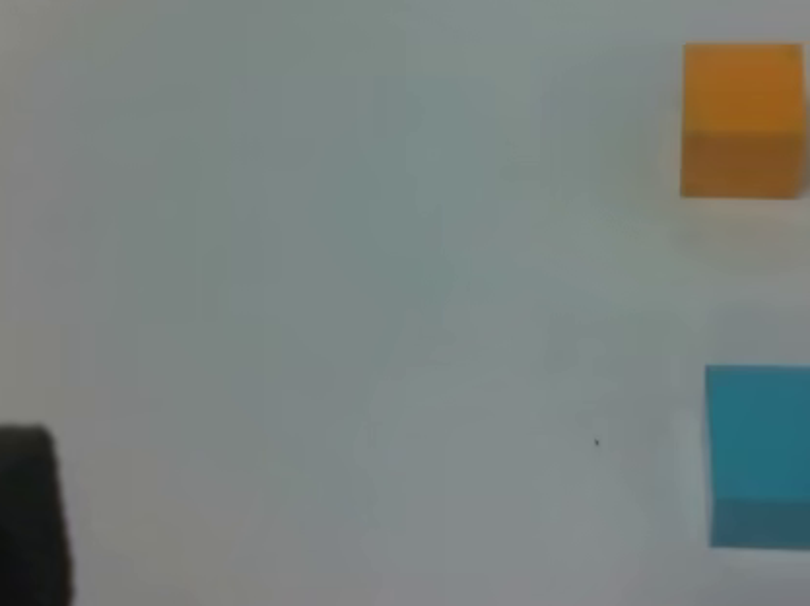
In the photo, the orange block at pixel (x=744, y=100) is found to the right of the gripper.
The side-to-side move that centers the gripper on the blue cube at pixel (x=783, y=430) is 4 inches to the right.
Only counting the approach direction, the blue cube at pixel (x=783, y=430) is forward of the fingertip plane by 7 inches.
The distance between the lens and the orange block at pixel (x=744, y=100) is 15 inches.
